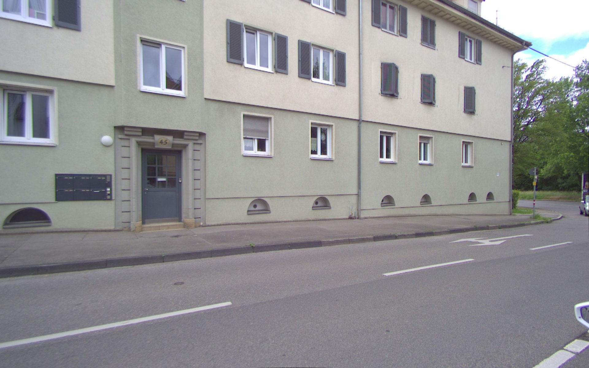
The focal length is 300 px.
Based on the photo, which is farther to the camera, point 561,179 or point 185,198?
point 561,179

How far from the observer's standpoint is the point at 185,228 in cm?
953

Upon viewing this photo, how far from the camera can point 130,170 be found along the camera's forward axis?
8825mm

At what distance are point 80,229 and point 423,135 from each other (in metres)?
15.4

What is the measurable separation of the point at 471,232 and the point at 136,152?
11.7 m

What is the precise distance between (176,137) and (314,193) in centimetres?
562

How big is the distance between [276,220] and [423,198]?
926 centimetres

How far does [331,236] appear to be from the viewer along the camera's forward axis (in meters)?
8.63

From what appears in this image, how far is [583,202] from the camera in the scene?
2393 cm

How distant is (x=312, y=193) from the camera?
40.4 feet

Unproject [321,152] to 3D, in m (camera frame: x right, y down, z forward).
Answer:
(1.04, -1.35, 12.71)

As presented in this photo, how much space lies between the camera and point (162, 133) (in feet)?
30.8

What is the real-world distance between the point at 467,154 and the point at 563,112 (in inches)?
1346

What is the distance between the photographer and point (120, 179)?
8.78 meters

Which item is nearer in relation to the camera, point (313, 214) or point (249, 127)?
point (249, 127)

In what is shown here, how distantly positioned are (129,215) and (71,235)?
1.47 m

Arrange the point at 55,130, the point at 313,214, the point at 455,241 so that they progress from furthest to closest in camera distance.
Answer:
the point at 313,214 → the point at 455,241 → the point at 55,130

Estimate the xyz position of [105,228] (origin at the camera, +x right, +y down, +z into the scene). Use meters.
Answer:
(-5.46, 1.16, 8.62)

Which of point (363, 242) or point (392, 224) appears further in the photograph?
point (392, 224)

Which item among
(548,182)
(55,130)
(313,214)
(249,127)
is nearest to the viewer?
(55,130)

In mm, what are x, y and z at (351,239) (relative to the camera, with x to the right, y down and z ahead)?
(1619, 1508, 8934)

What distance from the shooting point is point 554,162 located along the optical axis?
50.1 metres

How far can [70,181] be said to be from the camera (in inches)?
320
